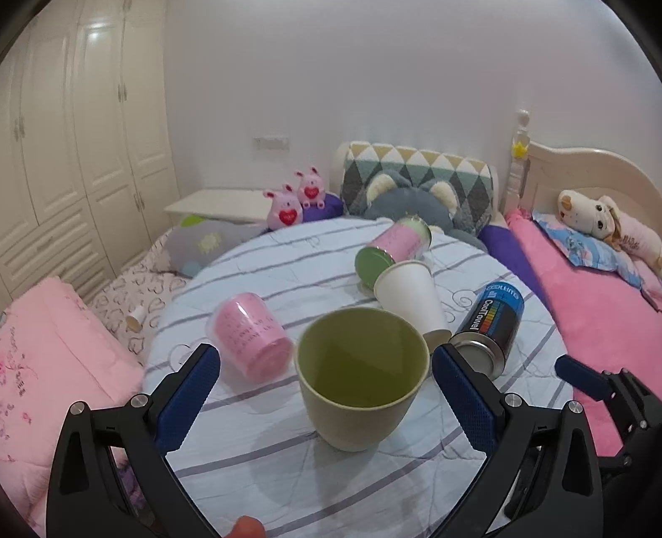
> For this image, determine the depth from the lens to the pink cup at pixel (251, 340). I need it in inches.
7.9 inches from the camera.
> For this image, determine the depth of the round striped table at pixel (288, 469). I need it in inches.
5.9 inches from the camera.
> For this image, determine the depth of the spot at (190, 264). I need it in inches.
40.4 inches from the camera.
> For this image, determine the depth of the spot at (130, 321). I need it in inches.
30.0 inches from the camera.
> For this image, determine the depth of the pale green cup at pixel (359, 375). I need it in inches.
7.5 inches from the camera.
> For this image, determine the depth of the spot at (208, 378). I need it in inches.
3.6 inches from the camera.
